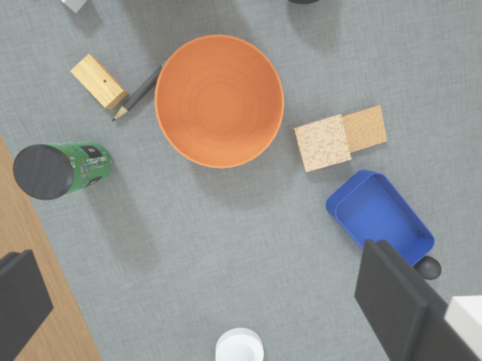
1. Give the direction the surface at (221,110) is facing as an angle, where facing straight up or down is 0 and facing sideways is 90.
0°
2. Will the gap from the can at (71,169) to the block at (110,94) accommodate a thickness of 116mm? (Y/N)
N
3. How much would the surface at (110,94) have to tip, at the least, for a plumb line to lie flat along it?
90°
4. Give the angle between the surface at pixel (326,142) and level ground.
10°
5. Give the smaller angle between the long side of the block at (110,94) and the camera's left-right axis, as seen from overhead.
49°
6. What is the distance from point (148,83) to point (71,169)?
172mm
